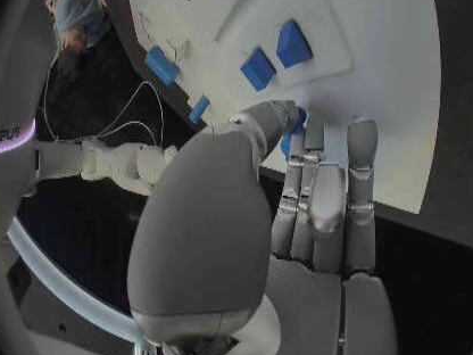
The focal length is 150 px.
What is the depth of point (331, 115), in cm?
12.4
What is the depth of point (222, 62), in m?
0.15
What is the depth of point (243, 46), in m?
0.11
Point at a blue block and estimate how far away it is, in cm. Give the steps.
Position in the image: (293, 48)
Edges: (282, 28), (299, 63)
Apparent span = sqrt((299 - 282)**2 + (63 - 28)**2) = 39 px
Real span ~ 2.0 cm
Distance = focal length * real span / apparent span = 150 * 2.0 / 39 = 7.7 cm
